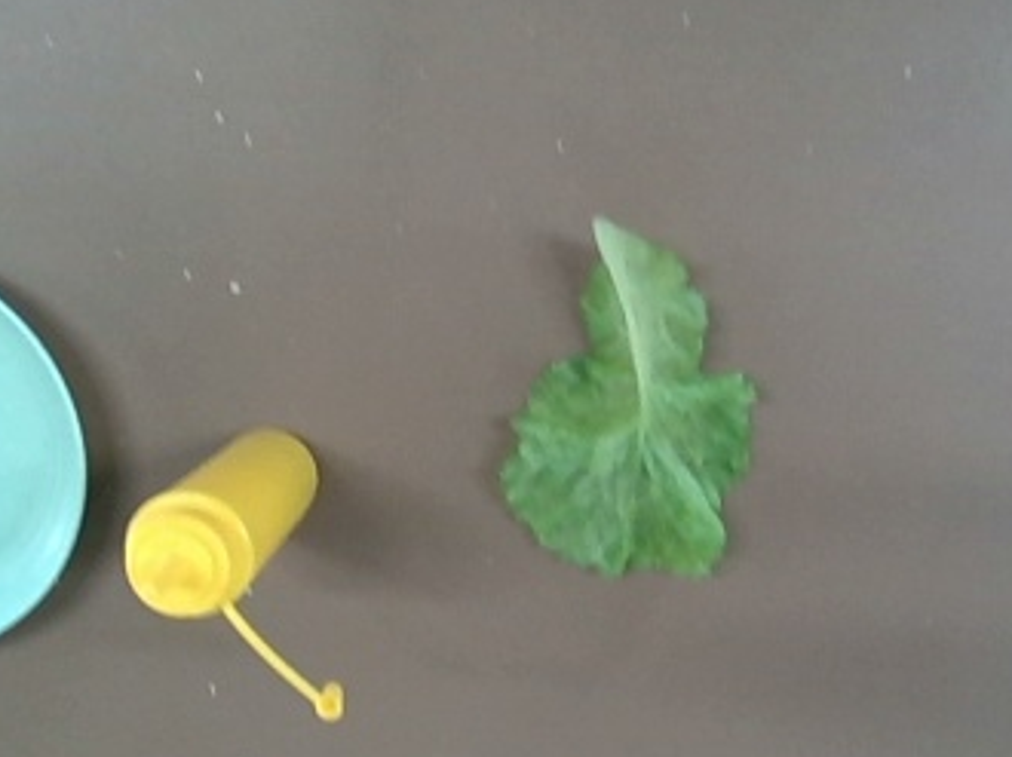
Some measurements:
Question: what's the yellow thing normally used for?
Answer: dispensing sauce, like mustard

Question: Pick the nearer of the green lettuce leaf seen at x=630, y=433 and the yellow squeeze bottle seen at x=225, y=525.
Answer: Between the yellow squeeze bottle seen at x=225, y=525 and the green lettuce leaf seen at x=630, y=433, the nearer to the camera turns out to be the yellow squeeze bottle.

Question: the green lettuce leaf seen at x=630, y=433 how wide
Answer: The green lettuce leaf seen at x=630, y=433 measures 10.7cm across.

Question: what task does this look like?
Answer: probably food prep or plating

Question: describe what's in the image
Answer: A green lettuce leaf and a yellow squeeze bottle sit on a grey-brown surface, with part of a turquoise plate at the left edge.

